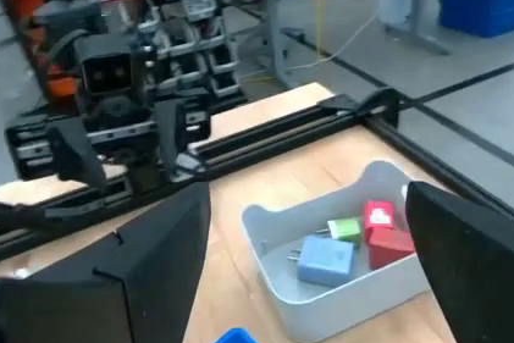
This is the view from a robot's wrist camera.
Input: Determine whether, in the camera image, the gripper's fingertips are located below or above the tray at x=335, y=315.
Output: above
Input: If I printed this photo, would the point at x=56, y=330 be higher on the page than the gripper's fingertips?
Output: no
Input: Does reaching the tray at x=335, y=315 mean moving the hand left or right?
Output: right
